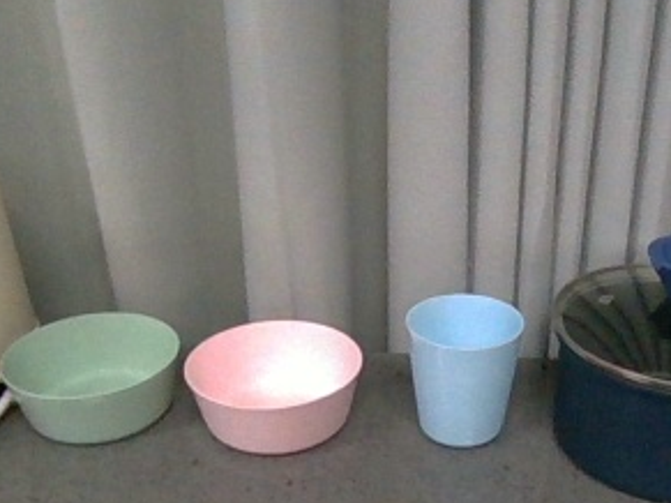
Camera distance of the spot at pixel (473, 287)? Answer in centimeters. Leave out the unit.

68.1

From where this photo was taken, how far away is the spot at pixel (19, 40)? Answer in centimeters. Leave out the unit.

68.0

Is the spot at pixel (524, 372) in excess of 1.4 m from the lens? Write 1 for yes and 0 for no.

0

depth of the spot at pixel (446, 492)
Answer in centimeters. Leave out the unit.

54.3

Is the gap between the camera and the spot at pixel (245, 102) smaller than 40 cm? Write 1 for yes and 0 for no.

0

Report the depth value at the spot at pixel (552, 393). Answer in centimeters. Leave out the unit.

64.4

